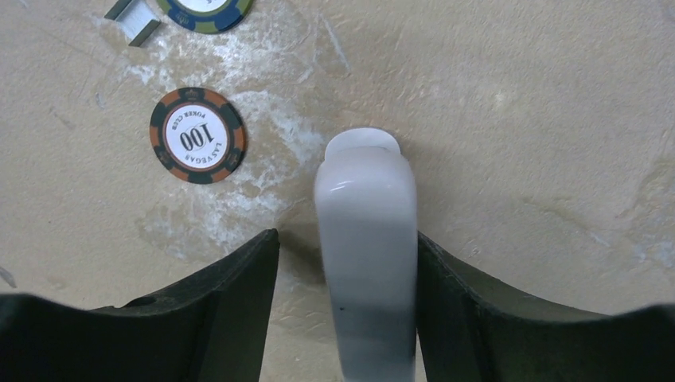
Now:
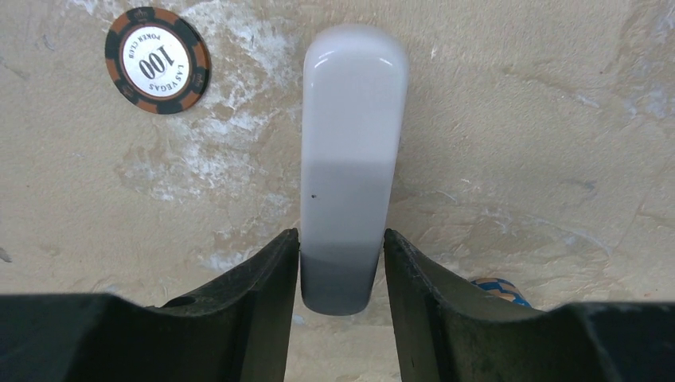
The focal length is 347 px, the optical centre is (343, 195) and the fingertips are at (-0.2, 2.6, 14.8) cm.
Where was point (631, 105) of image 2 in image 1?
[641, 250]
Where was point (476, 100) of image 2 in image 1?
[493, 221]
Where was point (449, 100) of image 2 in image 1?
[467, 217]
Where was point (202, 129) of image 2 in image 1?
[227, 201]
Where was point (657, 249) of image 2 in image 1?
out of view
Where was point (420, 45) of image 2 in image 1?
[449, 164]
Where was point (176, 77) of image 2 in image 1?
[212, 153]
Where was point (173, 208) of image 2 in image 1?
[184, 266]
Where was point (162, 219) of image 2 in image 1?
[172, 274]
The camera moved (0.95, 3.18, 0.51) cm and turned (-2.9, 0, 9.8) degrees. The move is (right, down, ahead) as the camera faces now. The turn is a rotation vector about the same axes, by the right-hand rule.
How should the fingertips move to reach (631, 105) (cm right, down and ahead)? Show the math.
Match in image 1: (641, 250)
Lens distortion: small
Corrected for the turn = (641, 250) rotated by (2.9, 0, -9.8) degrees = (644, 181)
Shift in y = 181 - 105 = 76 px
Pixels from centre = 181 - 195 = -14 px
Depth = (focal length * move down - pixels from centre * move ahead) / shift = (347 * 3.18 - (-14) * 0.51) / 76 = (1103.46 - (-7.14)) / 76 = 1110.6 / 76 = 14.6 cm
Right of the camera ≈ 12.3 cm
Down from the camera ≈ -3.9 cm
Offset = (right, down, depth) - fingertips = (12.3, -3.9, 14.6) - (-0.2, 2.6, 14.8) = (12.5, -6.5, -0.2) cm
Between the fingers? no
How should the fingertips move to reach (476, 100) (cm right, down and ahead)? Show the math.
Match in image 1: (493, 221)
Lens distortion: small
Corrected for the turn = (493, 221) rotated by (2.9, 0, -9.8) degrees = (494, 178)
Shift in y = 178 - 100 = 78 px
Pixels from centre = 178 - 195 = -17 px
Depth = (focal length * move down - pixels from centre * move ahead) / shift = (347 * 3.18 - (-17) * 0.51) / 78 = (1103.46 - (-8.67)) / 78 = 1112.13 / 78 = 14.3 cm
Right of the camera = (x - centre x) * depth / focal length = (476 - 343) * 14.3 / 347 = 5.5 cm
Down from the camera = (y - centre y) * depth / focal length = (100 - 195) * 14.3 / 347 = -3.9 cm
Offset = (right, down, depth) - fingertips = (5.5, -3.9, 14.3) - (-0.2, 2.6, 14.8) = (5.7, -6.5, -0.5) cm
Between the fingers? no
